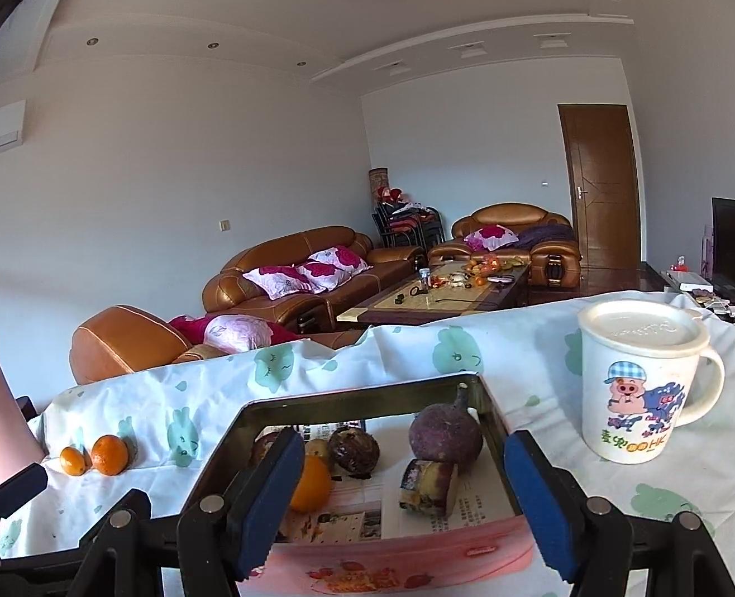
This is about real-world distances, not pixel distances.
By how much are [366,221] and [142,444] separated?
4404 millimetres

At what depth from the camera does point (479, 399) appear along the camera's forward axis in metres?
0.256

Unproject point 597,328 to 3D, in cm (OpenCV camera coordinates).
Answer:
(14.7, 1.5, 18.4)

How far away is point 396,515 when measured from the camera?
0.183 m

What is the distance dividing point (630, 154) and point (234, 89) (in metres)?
4.458

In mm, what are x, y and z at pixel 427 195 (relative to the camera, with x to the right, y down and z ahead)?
(772, -1398, 4412)

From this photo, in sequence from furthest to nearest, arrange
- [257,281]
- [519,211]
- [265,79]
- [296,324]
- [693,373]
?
[519,211] > [265,79] > [257,281] > [296,324] > [693,373]

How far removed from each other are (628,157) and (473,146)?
2003 mm

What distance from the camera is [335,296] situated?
2.503 metres

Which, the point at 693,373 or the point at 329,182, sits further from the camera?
the point at 329,182

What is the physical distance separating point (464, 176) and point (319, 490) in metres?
4.456

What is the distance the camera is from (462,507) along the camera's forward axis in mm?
177

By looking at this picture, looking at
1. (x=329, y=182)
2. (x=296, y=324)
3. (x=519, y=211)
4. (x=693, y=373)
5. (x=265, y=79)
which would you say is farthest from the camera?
(x=329, y=182)

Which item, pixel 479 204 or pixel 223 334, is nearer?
pixel 223 334

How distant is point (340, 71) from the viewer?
3567 millimetres

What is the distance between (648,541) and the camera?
4.5 centimetres

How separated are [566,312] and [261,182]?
3.305m

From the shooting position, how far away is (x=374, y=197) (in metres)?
4.698

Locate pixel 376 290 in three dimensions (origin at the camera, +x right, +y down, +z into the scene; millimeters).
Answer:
(73, -66, 2912)

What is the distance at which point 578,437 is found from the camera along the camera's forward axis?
0.212 meters

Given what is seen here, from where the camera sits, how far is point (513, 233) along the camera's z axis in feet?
11.008

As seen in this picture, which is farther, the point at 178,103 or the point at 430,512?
the point at 178,103

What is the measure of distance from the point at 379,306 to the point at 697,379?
163.0 centimetres
